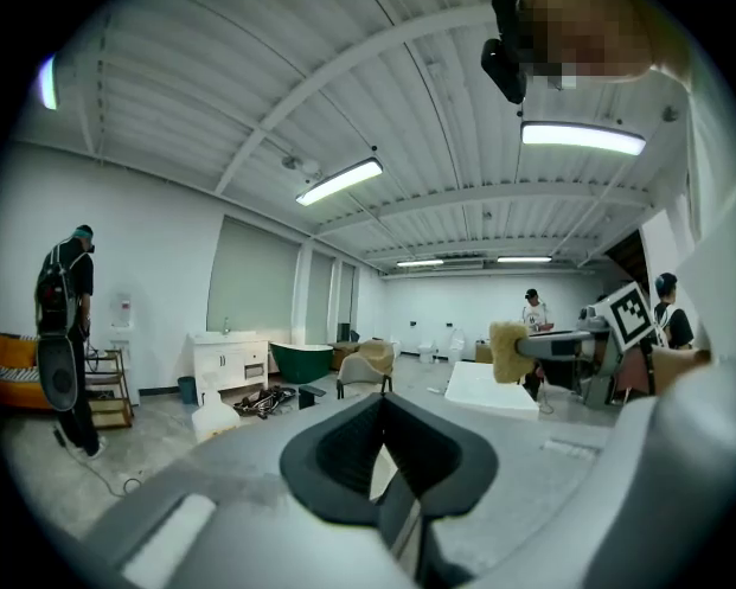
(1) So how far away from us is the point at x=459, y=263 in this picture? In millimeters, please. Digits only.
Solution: 4232
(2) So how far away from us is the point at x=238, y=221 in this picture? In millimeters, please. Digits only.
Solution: 2359
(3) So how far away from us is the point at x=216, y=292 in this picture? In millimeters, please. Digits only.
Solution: 2129
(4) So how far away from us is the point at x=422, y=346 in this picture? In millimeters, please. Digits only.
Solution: 4407
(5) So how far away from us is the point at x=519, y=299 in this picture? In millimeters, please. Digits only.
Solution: 3657
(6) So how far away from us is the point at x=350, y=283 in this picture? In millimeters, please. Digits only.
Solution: 4671
